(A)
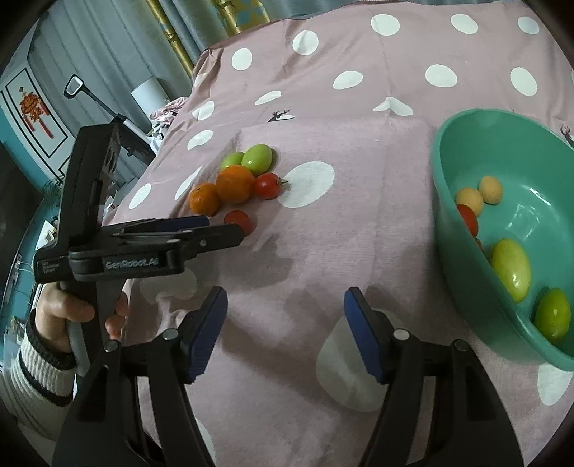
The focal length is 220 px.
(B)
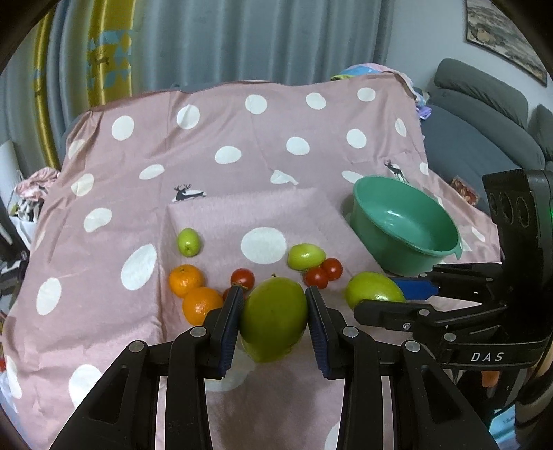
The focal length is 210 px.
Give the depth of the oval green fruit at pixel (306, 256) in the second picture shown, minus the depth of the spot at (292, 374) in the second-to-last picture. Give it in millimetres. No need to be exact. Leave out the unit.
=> 158
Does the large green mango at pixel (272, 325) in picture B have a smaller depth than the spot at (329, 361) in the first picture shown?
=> Yes.
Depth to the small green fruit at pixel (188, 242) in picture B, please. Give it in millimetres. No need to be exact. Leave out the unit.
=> 275
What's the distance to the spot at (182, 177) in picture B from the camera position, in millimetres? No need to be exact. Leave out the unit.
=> 441
